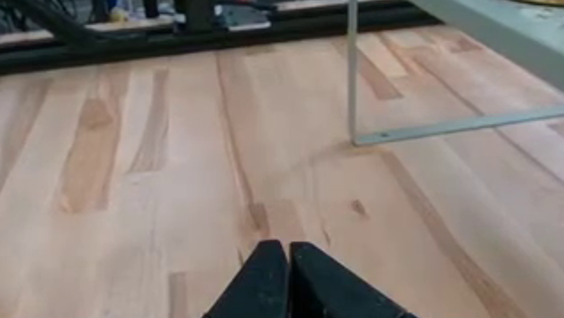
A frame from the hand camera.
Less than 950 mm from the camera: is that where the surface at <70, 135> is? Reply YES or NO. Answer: YES.
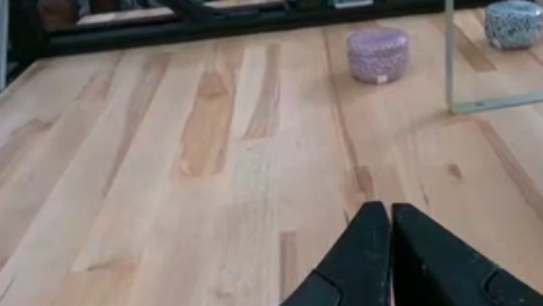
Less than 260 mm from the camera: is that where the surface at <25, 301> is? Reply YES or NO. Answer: NO.
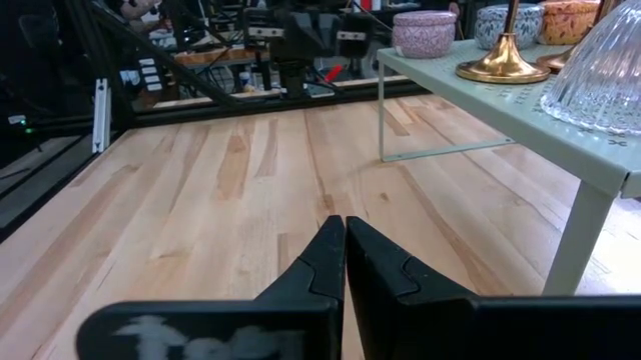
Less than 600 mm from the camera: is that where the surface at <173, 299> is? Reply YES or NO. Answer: YES.
